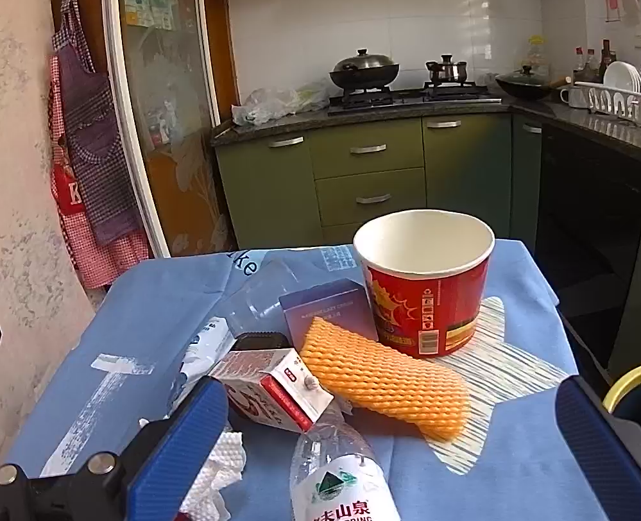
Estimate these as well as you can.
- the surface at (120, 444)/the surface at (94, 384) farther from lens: surface at (94, 384)
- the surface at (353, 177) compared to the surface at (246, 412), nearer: surface at (246, 412)
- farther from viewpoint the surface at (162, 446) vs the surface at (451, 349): surface at (451, 349)
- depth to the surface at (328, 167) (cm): 161
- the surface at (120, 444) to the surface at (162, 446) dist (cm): 33
